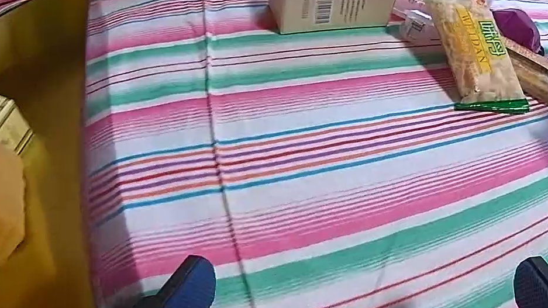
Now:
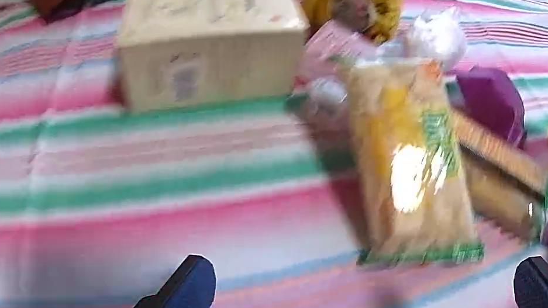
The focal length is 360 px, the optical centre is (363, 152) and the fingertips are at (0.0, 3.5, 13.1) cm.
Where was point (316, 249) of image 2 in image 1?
[428, 100]
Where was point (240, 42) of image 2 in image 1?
out of view
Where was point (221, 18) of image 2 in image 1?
out of view
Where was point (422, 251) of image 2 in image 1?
[492, 100]
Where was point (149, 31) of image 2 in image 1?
out of view
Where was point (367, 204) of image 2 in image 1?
[455, 74]
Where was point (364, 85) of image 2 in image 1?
[443, 6]
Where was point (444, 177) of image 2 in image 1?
[499, 58]
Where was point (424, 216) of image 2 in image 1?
[490, 77]
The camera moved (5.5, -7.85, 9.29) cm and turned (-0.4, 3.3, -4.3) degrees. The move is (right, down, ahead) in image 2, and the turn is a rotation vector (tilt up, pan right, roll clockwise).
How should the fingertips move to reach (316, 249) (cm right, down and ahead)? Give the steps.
Match in image 1: (428, 100)
Lens distortion: small
Without the rotation = (428, 100) rotated by (0.4, -3.3, 4.3) degrees = (411, 102)
Shift in y = 102 − 249 = -147 px
Pixels from centre = 102 − 152 = -50 px
Depth = (focal length × move down − pixels from centre × move ahead) ÷ shift = (360 × (-7.85) − (-50) × 9.29) ÷ (-147) = (-2826 − (-464.5)) ÷ (-147) = -2361.5 ÷ (-147) = 16.1 cm
Right of the camera ≈ -2.2 cm
Down from the camera ≈ 4.5 cm
Offset = (right, down, depth) − fingertips = (-2.2, 4.5, 16.1) − (0.0, 3.5, 13.1) = (-2.2, 1.0, 3.0) cm
Between the fingers? no
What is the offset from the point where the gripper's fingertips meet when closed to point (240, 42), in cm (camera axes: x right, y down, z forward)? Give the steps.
Match in image 1: out of view, so can't triangulate
Estimated depth ≈ 16.5 cm
Right of the camera ≈ -6.1 cm
Down from the camera ≈ -5.4 cm
Offset = (right, down, depth) − fingertips = (-6.1, -5.4, 16.5) − (0.0, 3.5, 13.1) = (-6.1, -8.9, 3.4) cm
Between the fingers? no
